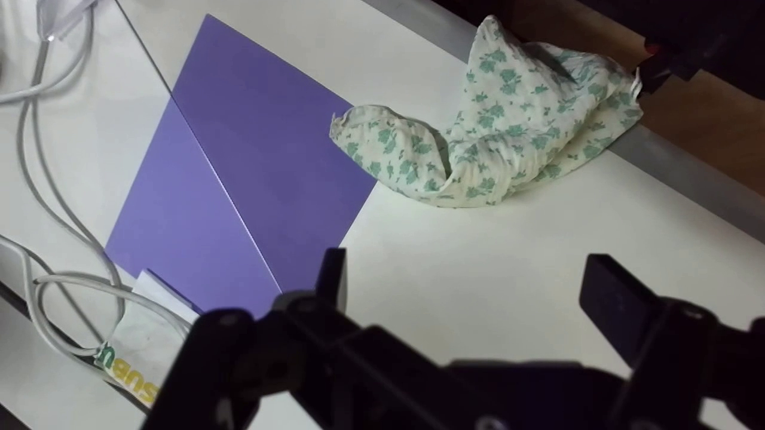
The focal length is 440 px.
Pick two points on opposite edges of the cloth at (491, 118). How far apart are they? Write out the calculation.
True size: about 24.4 cm
Opposite edges: (388, 186), (592, 53)
Size in pixels = sqrt((592 - 388)^2 + (186 - 53)^2) = 244 px
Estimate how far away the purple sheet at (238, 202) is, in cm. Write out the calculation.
True size: about 30.2 cm
Opposite edges: (190, 300), (303, 74)
Size in pixels = sqrt((303 - 190)^2 + (300 - 74)^2) = 253 px
Distance from the camera = focal length * true size / size in pixels = 440 * 30.2 / 253 = 52.5 cm
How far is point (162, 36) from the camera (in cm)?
49.8
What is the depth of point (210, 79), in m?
0.490
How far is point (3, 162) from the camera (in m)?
0.576
